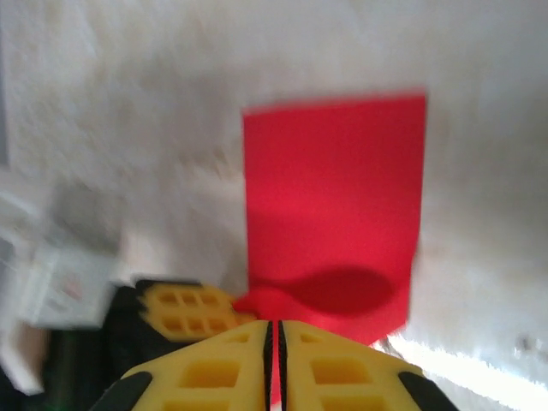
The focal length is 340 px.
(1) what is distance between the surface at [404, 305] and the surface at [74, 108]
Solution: About 366 mm.
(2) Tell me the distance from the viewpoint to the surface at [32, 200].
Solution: About 111 mm.
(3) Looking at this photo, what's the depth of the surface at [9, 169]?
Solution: About 524 mm.
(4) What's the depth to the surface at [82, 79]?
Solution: About 330 mm.
